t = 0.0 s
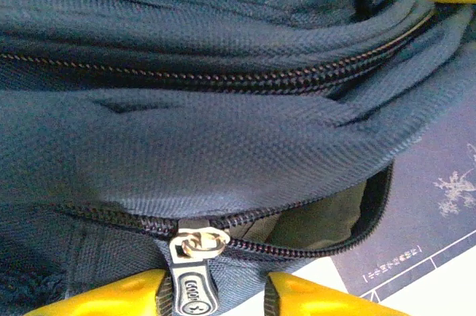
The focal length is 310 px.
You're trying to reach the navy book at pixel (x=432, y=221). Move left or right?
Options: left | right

right

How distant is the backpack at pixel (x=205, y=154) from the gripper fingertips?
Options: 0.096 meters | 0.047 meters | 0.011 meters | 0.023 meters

0.047 meters

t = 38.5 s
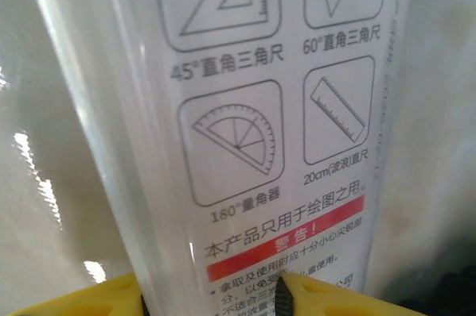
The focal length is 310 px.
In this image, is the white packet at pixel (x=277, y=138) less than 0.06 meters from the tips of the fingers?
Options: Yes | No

Yes

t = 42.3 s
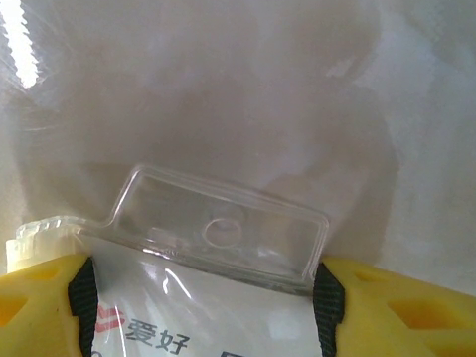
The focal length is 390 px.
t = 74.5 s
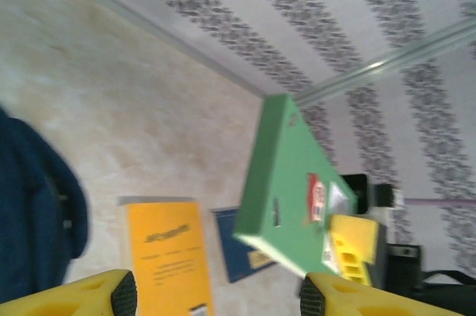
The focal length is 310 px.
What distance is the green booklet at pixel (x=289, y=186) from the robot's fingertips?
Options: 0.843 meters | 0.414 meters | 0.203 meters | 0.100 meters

0.100 meters

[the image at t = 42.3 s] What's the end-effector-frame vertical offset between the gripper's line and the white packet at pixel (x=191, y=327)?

Down 0.012 meters

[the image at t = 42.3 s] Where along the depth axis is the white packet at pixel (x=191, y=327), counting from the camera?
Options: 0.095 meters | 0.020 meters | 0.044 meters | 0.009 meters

0.095 meters

